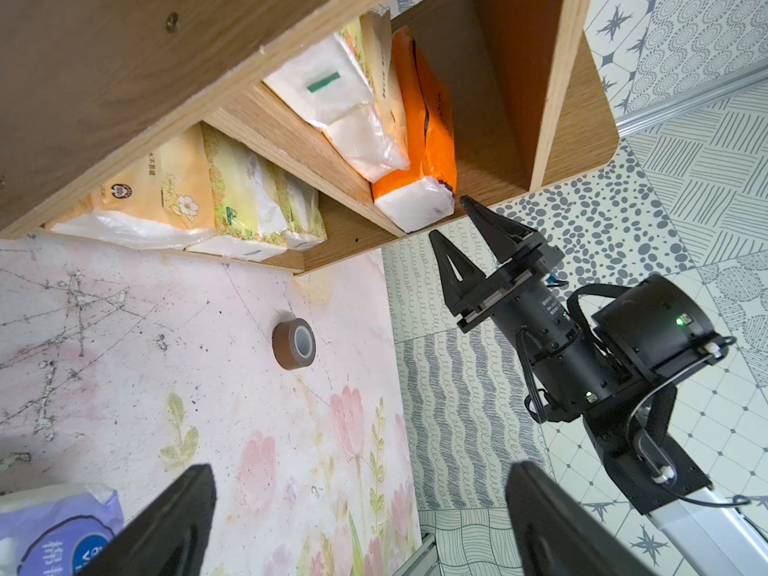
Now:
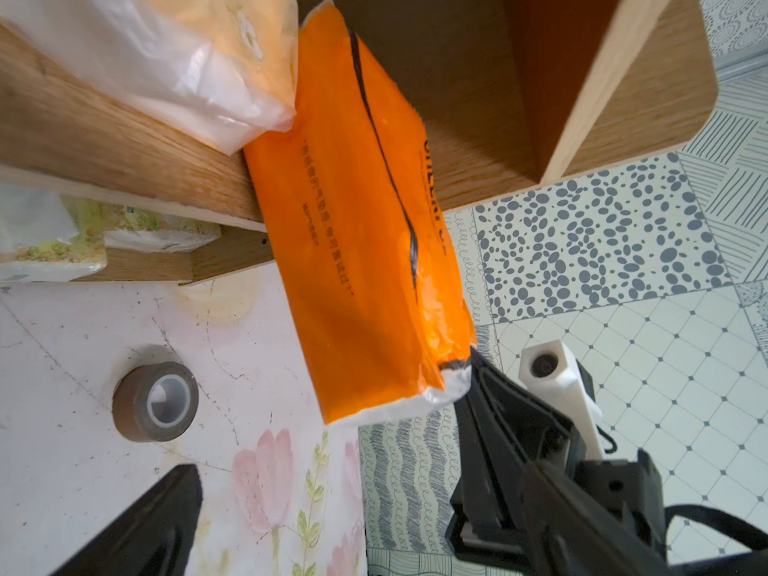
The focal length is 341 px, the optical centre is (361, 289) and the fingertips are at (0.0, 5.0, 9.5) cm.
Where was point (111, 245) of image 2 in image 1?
[286, 239]
